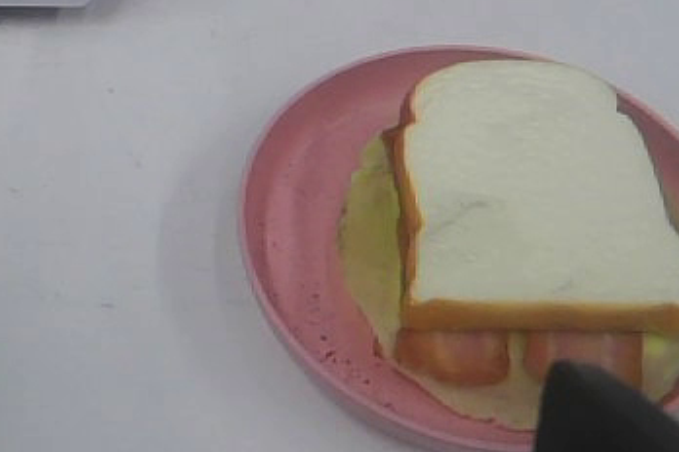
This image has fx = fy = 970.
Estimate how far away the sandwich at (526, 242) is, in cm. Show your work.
Physical size: about 12.8 cm
Endpoints: (361, 309), (659, 189)
Size in the image = sqrt((659 - 361)^2 + (309 - 189)^2) = 321 px
Depth = focal length * physical size / size in the image = 970 * 12.8 / 321 = 38.7 cm
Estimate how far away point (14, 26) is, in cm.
53.9
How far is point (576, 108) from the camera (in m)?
0.422
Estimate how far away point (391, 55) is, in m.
0.482
